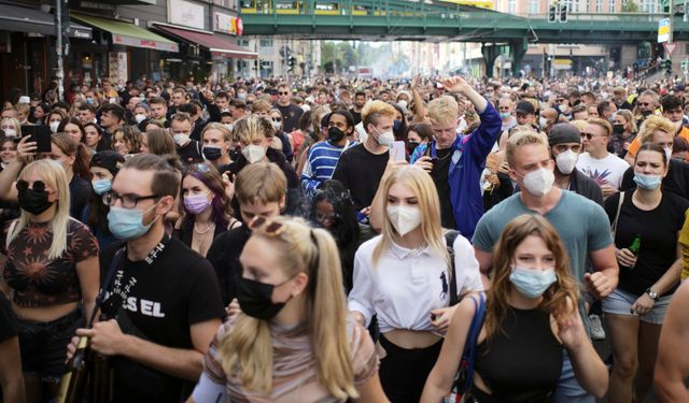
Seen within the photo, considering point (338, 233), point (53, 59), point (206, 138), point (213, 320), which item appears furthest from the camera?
point (53, 59)

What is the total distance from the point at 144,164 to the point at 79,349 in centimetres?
90

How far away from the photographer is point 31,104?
1558cm

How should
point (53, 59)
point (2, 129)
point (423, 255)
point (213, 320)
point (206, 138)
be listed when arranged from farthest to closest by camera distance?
point (53, 59) > point (2, 129) > point (206, 138) > point (423, 255) > point (213, 320)

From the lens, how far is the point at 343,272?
4750mm

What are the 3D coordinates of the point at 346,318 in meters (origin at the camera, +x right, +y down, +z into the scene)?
(0.01, 0.43, 2.96)

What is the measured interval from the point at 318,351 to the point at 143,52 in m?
34.3

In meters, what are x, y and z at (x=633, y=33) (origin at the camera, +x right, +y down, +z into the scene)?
(27.30, -15.86, 75.31)

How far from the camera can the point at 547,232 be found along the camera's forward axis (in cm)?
355

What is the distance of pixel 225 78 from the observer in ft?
154

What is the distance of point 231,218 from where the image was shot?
17.1ft

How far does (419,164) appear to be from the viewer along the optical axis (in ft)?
18.4

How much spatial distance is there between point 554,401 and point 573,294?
0.61 m

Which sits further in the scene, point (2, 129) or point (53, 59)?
point (53, 59)

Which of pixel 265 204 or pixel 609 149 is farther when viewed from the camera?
pixel 609 149

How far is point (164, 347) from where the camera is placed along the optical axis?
342cm

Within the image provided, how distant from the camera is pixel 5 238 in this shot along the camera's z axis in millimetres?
4859

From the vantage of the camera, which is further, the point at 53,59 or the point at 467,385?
the point at 53,59

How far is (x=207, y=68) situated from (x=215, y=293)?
43.1 m

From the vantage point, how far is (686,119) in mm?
11492

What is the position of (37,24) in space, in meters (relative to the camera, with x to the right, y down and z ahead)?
(-7.08, -4.09, 18.38)

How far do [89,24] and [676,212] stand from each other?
22.6 m

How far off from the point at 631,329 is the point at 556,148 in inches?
53.6
